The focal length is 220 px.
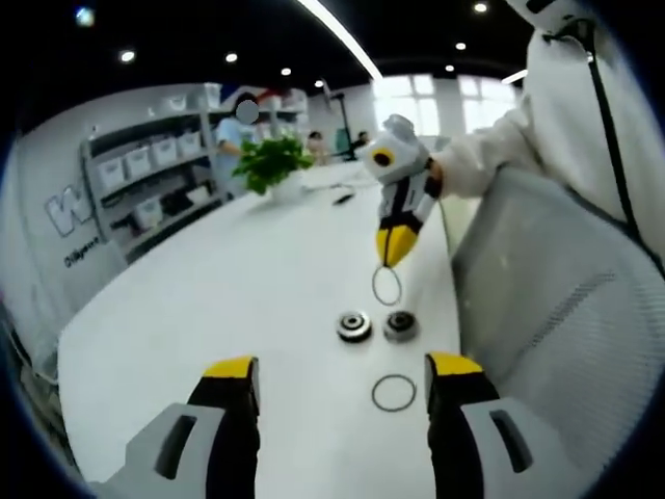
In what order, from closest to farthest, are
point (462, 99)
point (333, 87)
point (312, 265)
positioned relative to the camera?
point (312, 265) < point (462, 99) < point (333, 87)

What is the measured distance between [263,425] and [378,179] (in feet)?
1.114

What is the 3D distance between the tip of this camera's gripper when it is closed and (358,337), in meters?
0.142

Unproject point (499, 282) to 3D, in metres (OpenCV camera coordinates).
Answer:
(0.221, 0.037, 0.243)

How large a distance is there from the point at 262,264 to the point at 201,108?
8.244 ft

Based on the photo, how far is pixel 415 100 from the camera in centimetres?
383.5

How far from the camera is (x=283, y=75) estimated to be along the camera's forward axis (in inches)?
136.12

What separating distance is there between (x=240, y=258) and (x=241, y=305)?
7.92 inches

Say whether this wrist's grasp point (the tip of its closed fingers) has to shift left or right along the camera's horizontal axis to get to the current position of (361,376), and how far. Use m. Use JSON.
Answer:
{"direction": "right", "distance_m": 0.022}

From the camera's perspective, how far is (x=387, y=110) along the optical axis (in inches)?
164.54

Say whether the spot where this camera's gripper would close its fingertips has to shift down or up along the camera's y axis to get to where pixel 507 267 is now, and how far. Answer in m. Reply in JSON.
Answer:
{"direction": "up", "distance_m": 0.041}

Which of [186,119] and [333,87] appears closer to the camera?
[186,119]

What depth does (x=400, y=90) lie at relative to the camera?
12.634 ft

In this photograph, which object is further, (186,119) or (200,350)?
(186,119)

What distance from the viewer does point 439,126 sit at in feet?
12.861

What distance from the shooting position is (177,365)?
238 mm

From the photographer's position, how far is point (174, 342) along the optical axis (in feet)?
0.924

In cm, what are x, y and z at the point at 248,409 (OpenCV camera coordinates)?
(-3.7, 6.5, 7.1)

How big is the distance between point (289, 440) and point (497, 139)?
19.36 inches

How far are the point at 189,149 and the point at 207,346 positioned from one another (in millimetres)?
2353

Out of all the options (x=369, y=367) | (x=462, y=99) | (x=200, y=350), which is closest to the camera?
(x=369, y=367)

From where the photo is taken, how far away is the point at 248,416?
0.069 metres

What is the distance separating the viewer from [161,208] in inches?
70.00

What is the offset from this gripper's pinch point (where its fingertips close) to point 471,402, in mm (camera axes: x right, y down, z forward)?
(47, -3, -58)

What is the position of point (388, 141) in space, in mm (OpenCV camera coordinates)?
(62, -140, 244)

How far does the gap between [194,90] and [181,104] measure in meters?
0.326

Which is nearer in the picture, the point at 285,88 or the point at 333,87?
the point at 285,88
